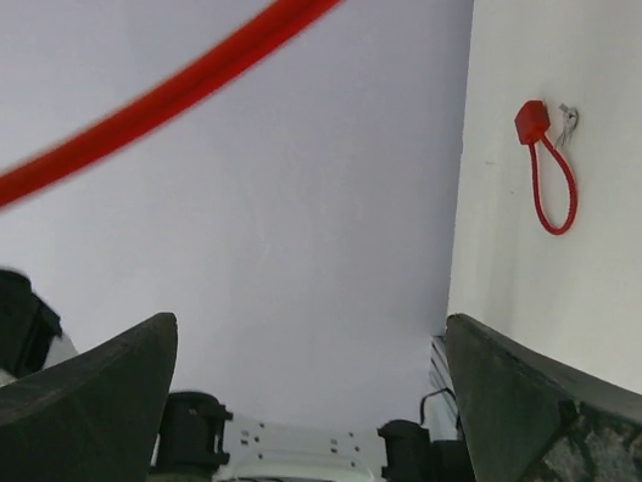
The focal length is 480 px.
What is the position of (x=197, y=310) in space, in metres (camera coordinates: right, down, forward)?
(-0.223, 0.128, 0.858)

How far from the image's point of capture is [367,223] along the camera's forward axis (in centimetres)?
83.2

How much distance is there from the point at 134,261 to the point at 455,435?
2.003 ft

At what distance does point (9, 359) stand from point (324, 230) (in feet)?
1.879

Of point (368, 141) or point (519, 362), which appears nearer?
point (519, 362)

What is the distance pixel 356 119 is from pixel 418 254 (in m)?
0.256

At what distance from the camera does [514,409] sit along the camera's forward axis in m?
0.097

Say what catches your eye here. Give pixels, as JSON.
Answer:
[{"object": "small red cable lock", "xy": [547, 167]}]

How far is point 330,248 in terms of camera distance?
841mm

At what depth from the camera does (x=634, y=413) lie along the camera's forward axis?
0.070 metres

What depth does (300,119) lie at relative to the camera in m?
0.793

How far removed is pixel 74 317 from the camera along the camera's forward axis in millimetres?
858

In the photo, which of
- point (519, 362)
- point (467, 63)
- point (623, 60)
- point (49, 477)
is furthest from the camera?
point (467, 63)

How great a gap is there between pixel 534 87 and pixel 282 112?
40.8cm

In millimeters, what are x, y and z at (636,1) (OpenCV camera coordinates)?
(225, -171, 349)

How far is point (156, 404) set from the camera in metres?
0.125

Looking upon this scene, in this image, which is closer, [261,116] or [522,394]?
[522,394]

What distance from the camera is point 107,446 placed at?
96 millimetres
